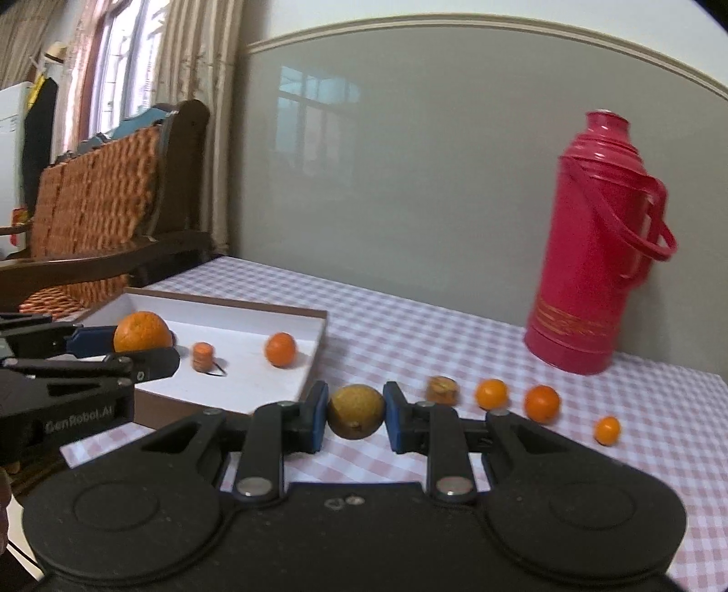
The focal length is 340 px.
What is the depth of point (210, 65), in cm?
61.9
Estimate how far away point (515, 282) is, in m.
0.55
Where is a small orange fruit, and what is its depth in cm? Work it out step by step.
Position in the image: (280, 349)
Opposite edges: (277, 368), (284, 332)
Apparent size = sqrt((284 - 277)^2 + (368 - 332)^2) = 37 px
True size ≈ 4.1 cm
Distance from the camera = focal length * true size / apparent size = 340 * 4.1 / 37 = 37.7 cm
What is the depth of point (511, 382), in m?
0.38
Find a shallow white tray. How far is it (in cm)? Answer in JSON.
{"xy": [291, 314], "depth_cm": 42.4}
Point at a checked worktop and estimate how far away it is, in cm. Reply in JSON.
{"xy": [410, 328], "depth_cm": 50.0}
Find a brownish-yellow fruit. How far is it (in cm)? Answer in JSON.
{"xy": [356, 411], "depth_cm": 12.2}
